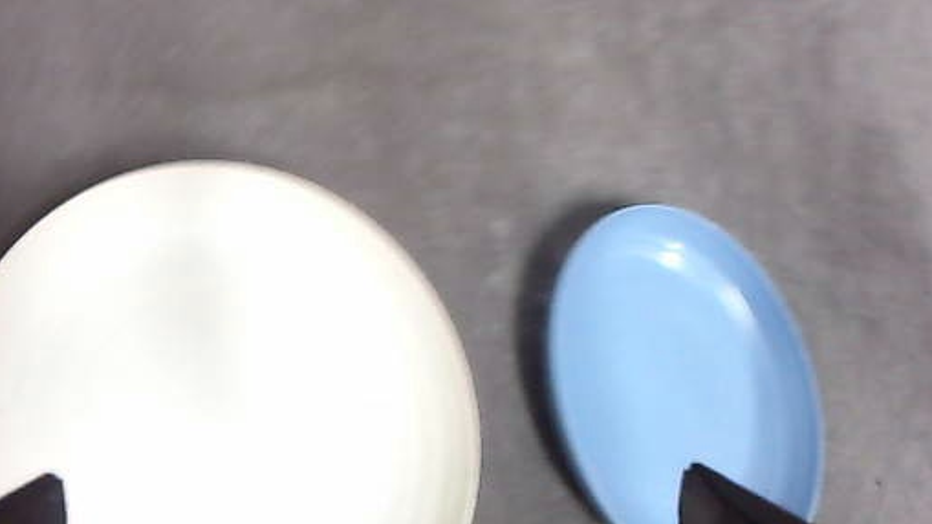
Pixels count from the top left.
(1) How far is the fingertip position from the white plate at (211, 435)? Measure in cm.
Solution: 20.9
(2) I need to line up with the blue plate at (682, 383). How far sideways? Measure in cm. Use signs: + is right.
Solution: +16.7
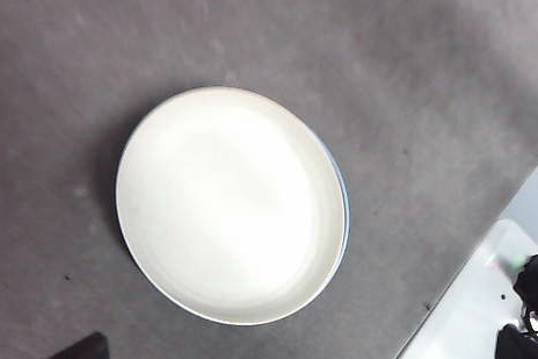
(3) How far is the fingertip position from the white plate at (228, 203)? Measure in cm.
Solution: 35.0
